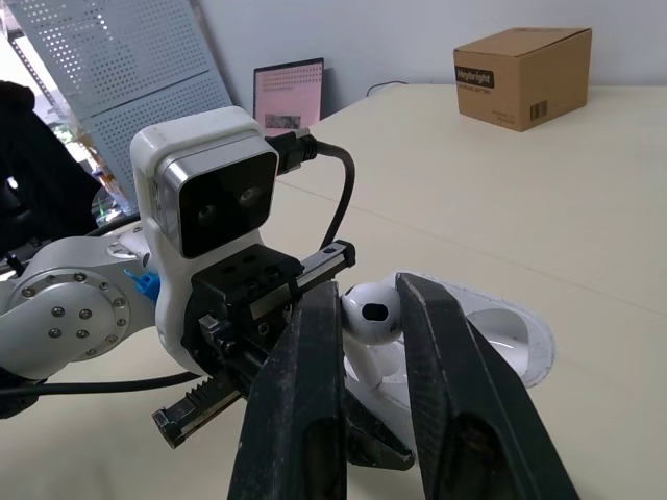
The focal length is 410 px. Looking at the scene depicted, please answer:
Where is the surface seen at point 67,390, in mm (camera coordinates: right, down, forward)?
(-140, 72, 209)

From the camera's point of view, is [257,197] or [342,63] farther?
[342,63]

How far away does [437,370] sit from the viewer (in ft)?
0.21

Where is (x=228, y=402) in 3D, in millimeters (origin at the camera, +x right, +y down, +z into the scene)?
(-45, 63, 171)

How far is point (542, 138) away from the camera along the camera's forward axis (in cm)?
49.1

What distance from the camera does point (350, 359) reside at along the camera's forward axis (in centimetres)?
11.6

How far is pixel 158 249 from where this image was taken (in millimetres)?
151

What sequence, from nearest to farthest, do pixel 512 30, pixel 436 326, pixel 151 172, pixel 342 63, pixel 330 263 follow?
pixel 436 326 → pixel 151 172 → pixel 330 263 → pixel 512 30 → pixel 342 63

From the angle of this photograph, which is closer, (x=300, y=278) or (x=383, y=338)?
(x=383, y=338)

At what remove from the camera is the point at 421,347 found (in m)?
0.07

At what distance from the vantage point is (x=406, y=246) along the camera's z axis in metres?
0.39

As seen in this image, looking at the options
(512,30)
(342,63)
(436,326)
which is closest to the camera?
(436,326)

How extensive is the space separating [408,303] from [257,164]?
3.15 inches

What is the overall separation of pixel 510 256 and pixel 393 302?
278 mm

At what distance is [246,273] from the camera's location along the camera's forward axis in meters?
0.16

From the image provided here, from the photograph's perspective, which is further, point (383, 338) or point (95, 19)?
point (95, 19)

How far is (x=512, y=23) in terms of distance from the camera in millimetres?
663

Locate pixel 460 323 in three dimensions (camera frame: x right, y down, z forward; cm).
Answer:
(2.2, 1.3, 7.3)

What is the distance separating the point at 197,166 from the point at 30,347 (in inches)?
5.90

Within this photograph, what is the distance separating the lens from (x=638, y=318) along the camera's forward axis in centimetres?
26.1

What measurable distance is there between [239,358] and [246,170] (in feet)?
0.22

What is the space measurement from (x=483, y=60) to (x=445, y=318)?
551 mm

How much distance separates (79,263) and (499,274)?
0.948ft
